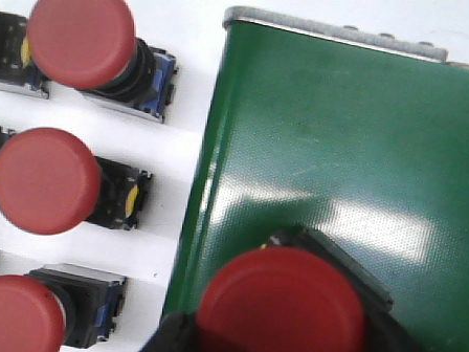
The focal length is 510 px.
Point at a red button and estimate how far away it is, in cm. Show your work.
Pixel: (281, 322)
Opposite edges: (200, 338), (363, 338)
Size in pixels = 363 - 200 = 163 px
Actual size ~ 3.7 cm
Distance from the camera = focal length * actual size / size in pixels = 510 * 3.7 / 163 = 11.6 cm
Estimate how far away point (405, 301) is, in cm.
18.4
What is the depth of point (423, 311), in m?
0.184
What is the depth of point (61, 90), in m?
0.256
